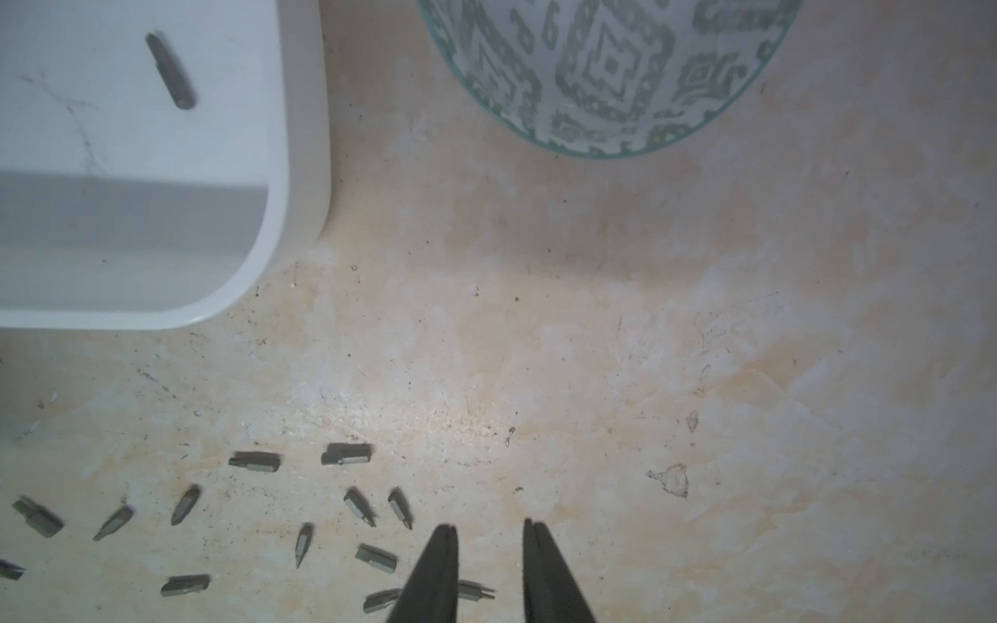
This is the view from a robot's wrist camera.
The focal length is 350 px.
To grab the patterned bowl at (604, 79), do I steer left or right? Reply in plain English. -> The patterned bowl at (604, 79) lies to the gripper's right.
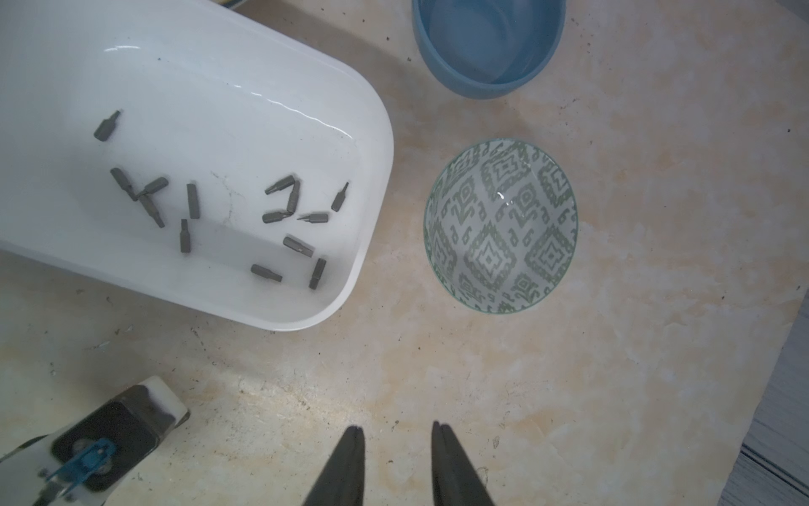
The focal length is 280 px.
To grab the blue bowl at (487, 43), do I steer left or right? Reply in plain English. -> The blue bowl at (487, 43) lies to the gripper's right.
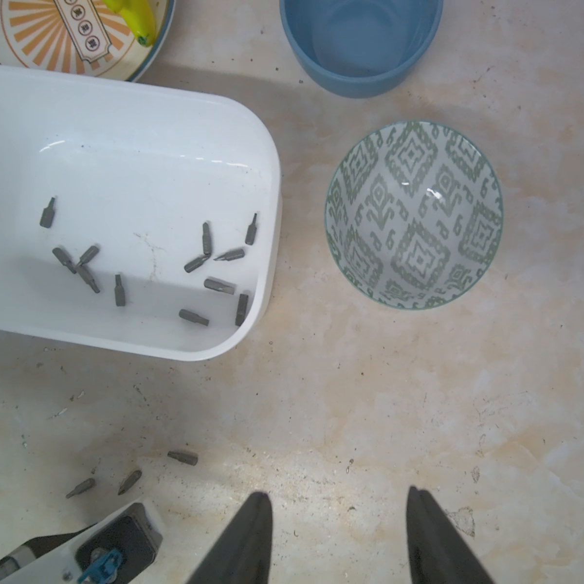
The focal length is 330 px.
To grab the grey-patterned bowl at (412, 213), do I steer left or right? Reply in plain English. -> The grey-patterned bowl at (412, 213) lies to the gripper's right.
